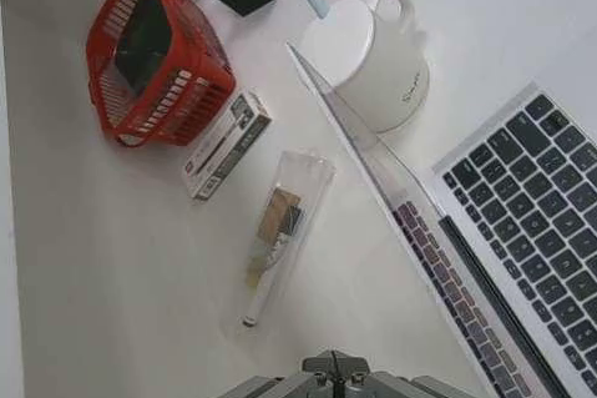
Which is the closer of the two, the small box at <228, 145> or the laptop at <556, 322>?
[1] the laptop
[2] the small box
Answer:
1
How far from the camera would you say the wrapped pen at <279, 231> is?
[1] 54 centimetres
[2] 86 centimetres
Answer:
1
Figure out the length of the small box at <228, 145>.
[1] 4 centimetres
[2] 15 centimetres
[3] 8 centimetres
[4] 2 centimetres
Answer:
2
